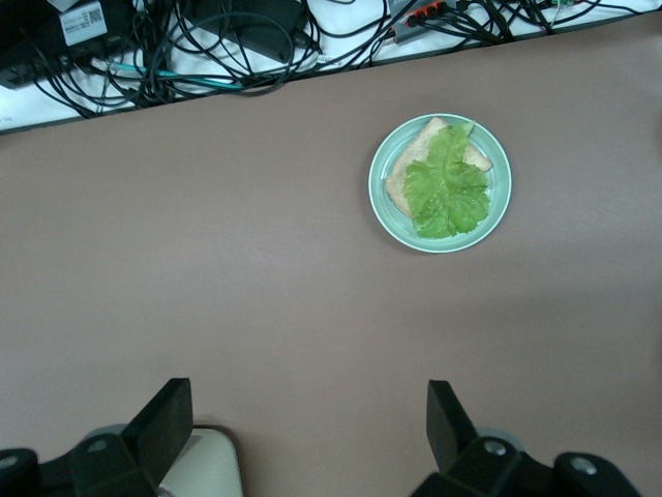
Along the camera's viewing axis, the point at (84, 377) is 64.6 cm out.
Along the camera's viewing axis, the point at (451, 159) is 54.8 cm out.
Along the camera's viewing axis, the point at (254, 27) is 59.9 cm out.
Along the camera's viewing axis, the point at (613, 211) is 55.9 cm out.
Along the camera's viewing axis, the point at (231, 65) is 62.2 cm out.
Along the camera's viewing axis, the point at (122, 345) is 64.0 cm out.
